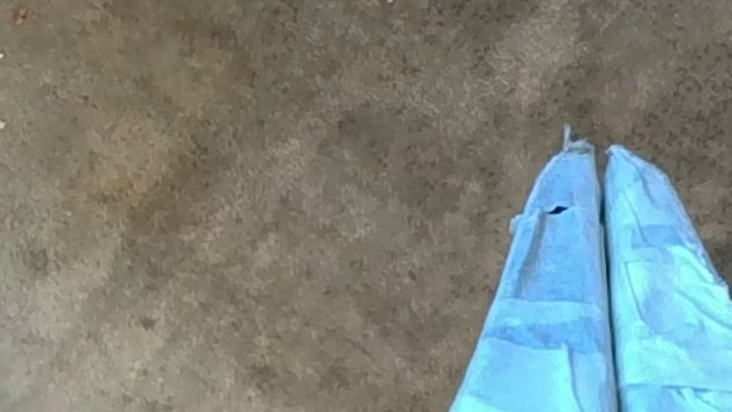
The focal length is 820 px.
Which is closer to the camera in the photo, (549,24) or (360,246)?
(549,24)

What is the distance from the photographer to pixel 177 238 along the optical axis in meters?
0.574

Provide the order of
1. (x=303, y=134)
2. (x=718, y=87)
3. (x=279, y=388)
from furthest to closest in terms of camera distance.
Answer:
(x=279, y=388) → (x=303, y=134) → (x=718, y=87)

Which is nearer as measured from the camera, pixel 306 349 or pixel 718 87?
pixel 718 87

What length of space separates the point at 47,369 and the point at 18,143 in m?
0.164

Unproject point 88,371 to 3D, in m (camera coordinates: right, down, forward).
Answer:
(-0.191, 0.117, 0.619)

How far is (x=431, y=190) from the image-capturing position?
20.76 inches

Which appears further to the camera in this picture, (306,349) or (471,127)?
(306,349)

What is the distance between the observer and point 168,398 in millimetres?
612

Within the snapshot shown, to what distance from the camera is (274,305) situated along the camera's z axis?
57.3cm

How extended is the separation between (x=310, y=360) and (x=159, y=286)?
0.113 meters

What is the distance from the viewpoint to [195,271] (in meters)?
0.578

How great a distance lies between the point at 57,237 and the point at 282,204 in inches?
6.21

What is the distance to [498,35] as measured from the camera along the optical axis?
0.491m

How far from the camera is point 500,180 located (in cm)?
51.5

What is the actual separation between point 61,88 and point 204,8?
110mm

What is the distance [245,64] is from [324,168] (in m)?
0.080

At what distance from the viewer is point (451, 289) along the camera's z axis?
1.782 ft

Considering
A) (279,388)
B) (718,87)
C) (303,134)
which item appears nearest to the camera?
(718,87)

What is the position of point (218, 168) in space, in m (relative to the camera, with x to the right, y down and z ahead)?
(-0.092, -0.024, 0.553)

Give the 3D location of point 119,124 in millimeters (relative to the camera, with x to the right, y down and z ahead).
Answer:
(-154, -52, 559)

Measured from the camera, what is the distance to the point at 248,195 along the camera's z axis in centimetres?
55.4

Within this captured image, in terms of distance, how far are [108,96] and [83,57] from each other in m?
0.027
